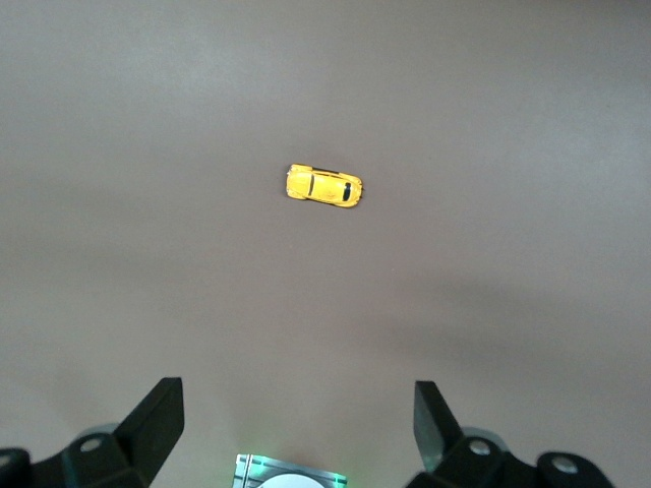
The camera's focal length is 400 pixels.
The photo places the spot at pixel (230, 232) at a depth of 0.598m.
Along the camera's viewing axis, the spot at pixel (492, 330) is 0.607m out.
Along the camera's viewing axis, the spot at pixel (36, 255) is 0.623m out.
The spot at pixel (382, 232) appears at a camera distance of 0.585m.
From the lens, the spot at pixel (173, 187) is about 0.587m away.
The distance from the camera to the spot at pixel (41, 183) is 0.597m.
